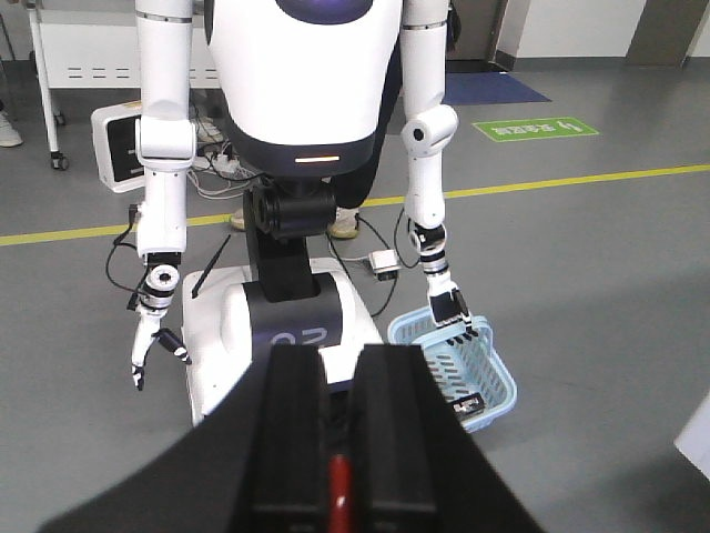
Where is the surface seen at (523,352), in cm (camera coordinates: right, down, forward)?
(58.1, 35.1, 174.4)

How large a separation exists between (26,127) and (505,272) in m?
2.428

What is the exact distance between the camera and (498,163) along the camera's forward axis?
9.541 feet

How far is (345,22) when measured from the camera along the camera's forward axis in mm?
813

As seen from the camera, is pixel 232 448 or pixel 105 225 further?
pixel 105 225

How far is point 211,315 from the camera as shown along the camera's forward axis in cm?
129.0

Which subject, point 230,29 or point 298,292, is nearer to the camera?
point 230,29

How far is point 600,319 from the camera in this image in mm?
1908

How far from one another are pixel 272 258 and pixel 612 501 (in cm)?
102.2

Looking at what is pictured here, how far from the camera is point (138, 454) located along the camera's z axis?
4.369ft

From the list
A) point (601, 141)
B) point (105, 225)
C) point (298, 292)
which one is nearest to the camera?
point (298, 292)

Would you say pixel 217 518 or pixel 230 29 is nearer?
pixel 217 518

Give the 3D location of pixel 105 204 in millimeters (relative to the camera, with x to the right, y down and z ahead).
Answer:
(-959, -153, 2241)

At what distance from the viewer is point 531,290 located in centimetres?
201.5

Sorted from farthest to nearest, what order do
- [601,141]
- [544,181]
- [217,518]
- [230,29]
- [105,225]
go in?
1. [601,141]
2. [544,181]
3. [105,225]
4. [230,29]
5. [217,518]

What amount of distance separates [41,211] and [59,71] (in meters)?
0.606

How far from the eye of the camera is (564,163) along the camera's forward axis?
2.972 m

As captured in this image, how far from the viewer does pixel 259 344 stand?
3.840 ft

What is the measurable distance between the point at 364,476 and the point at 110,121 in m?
2.343

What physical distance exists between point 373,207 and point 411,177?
4.263ft

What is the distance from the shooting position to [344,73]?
2.803 ft

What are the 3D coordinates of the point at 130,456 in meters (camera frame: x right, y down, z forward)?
(-0.506, 0.517, 1.324)

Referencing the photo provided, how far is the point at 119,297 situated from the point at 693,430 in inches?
62.84
